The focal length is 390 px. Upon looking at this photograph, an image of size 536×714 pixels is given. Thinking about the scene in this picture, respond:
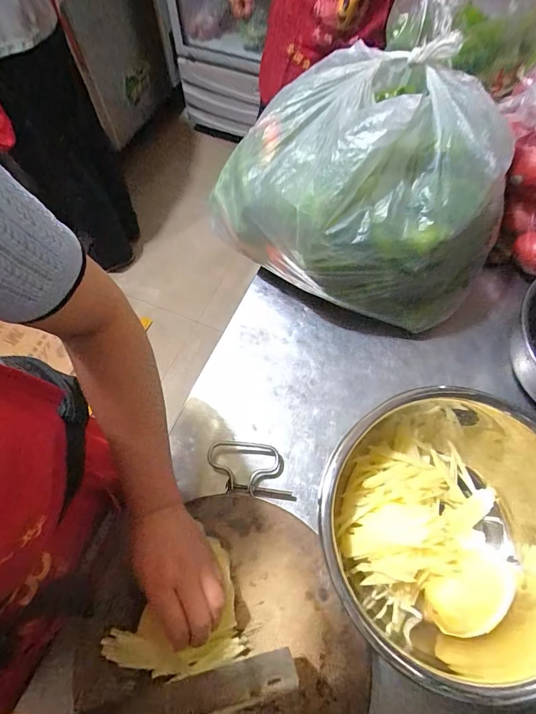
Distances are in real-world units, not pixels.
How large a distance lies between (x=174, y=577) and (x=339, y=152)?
1.492 feet

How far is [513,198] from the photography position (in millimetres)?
560

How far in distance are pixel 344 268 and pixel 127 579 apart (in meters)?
0.43

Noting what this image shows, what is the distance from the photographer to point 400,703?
0.40m

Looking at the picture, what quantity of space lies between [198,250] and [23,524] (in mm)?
1509

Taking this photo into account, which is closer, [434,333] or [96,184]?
[434,333]

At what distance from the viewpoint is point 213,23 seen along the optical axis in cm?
150.3

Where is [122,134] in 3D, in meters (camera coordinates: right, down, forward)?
(-0.607, -0.931, 1.624)

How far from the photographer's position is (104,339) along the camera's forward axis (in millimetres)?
348

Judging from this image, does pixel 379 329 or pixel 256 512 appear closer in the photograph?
pixel 256 512

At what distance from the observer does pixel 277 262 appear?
55.2 cm

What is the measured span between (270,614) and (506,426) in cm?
32.2

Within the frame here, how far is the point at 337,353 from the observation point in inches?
22.57

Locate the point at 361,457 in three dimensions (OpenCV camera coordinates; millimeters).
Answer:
(115, 124, 479)

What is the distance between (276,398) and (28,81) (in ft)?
3.97

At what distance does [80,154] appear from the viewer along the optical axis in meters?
1.26

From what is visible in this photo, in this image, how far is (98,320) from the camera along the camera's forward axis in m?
0.34

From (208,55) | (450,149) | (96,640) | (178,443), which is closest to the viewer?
(96,640)

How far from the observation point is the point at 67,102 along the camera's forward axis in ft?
3.80

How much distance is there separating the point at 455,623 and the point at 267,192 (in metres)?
0.52

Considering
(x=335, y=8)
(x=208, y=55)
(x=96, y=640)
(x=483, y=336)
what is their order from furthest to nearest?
1. (x=208, y=55)
2. (x=335, y=8)
3. (x=483, y=336)
4. (x=96, y=640)

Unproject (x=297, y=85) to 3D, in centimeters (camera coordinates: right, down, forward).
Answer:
(3.9, -36.3, 51.9)

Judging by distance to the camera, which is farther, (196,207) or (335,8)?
(196,207)
